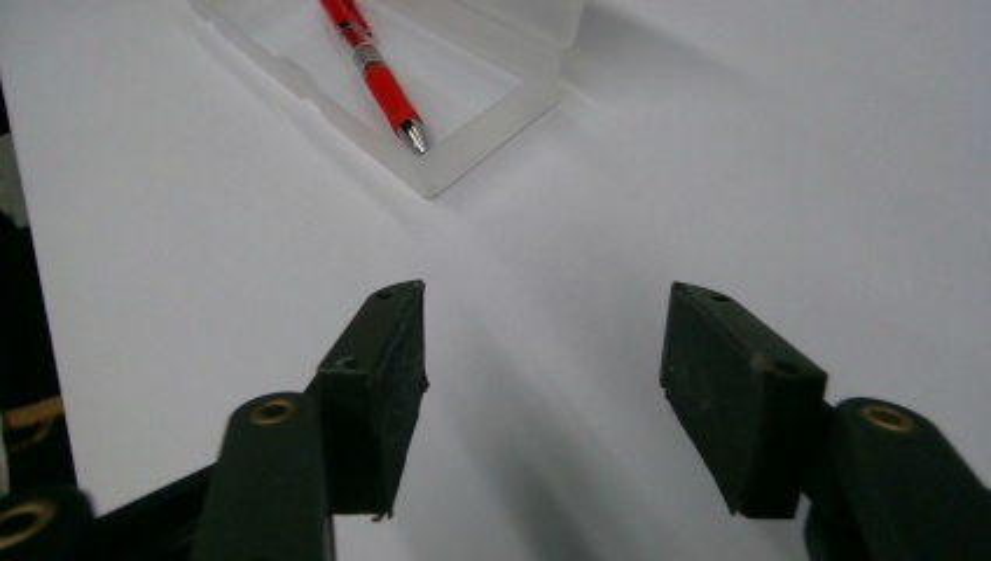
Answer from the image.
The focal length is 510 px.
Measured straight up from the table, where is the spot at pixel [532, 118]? 0.000 meters.
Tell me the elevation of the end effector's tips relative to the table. 0.037 meters.
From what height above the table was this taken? 0.136 meters.
